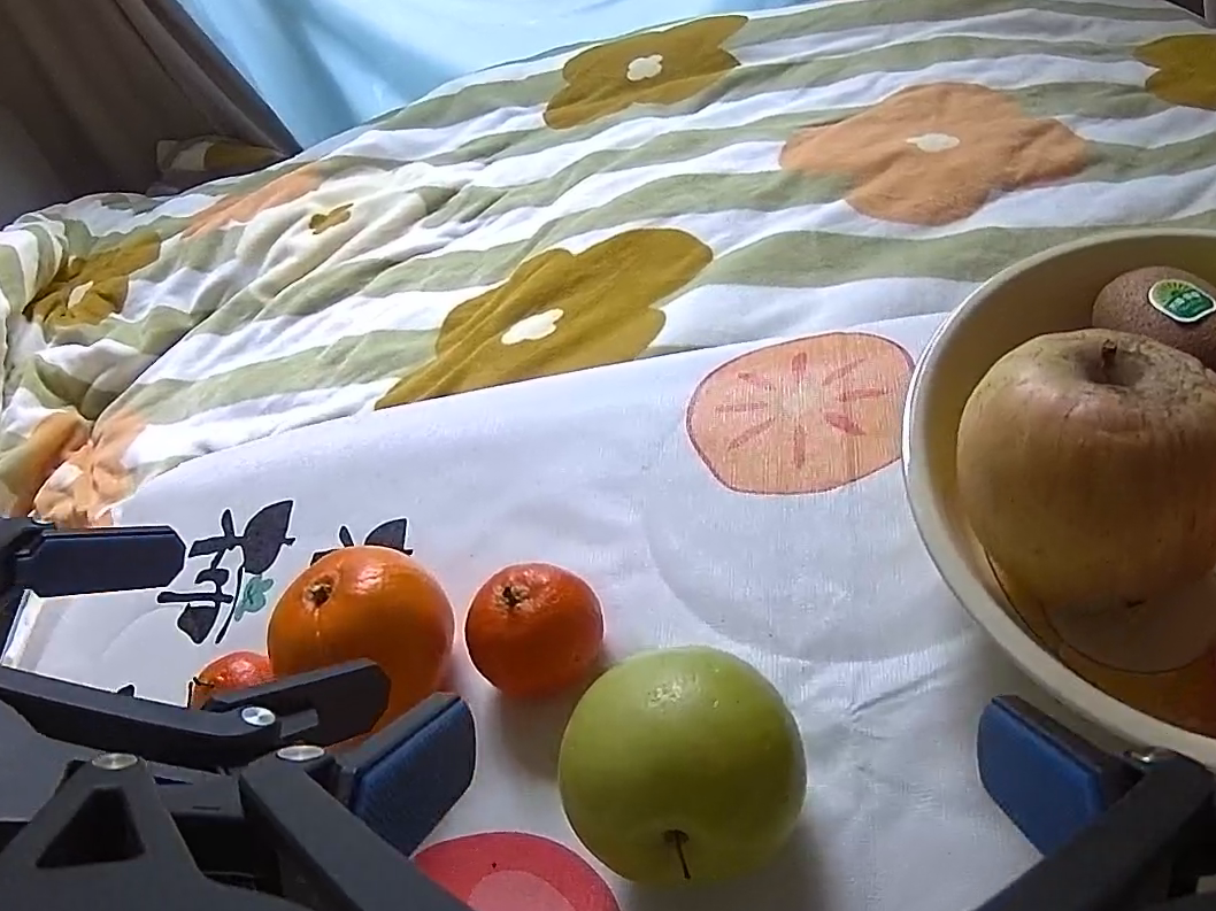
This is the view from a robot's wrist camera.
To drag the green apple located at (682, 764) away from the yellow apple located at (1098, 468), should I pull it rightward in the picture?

No.

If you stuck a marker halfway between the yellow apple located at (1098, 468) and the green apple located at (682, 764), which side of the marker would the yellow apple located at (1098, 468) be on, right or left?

Right.

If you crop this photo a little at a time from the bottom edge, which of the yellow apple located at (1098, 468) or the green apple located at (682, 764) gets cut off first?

The green apple.

